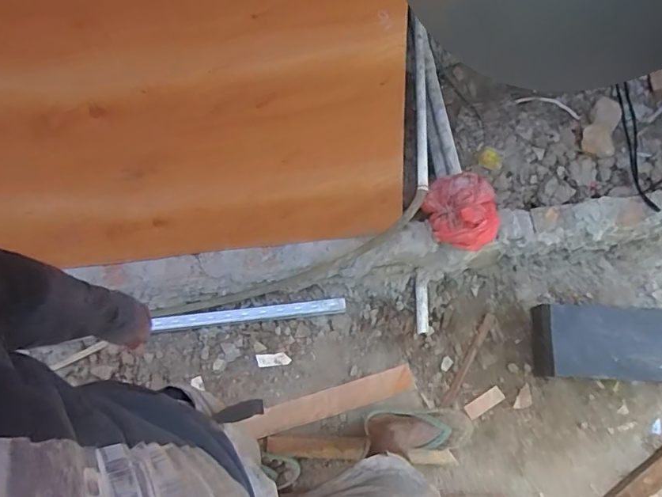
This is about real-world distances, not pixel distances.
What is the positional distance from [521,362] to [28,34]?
1.396 metres

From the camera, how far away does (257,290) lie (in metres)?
1.357

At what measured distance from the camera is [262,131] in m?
1.014

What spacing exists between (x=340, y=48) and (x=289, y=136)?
22.7cm

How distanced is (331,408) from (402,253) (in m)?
0.488

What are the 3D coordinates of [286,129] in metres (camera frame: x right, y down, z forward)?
(-0.090, -0.242, 1.014)

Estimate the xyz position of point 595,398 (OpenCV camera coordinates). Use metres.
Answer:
(0.774, 0.438, 1.421)

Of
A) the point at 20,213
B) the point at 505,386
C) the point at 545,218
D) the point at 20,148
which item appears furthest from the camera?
the point at 505,386

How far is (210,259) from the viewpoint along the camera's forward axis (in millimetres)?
1312

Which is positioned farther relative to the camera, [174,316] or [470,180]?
[174,316]

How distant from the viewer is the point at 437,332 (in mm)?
1457

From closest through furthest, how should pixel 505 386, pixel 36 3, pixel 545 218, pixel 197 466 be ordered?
pixel 197 466, pixel 36 3, pixel 545 218, pixel 505 386

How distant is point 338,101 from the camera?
37.91 inches

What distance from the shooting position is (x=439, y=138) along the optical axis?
1279 mm

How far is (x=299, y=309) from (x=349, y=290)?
16.0cm

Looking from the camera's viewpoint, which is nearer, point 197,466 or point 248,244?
point 197,466

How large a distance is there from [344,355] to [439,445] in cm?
35.6

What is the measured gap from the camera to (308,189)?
115.2cm

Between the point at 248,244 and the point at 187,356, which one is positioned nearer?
the point at 248,244

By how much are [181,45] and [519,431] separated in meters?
1.299

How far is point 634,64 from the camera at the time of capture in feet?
4.568

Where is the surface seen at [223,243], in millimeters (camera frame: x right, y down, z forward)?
(-269, -13, 1258)

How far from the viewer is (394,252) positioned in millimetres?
1271
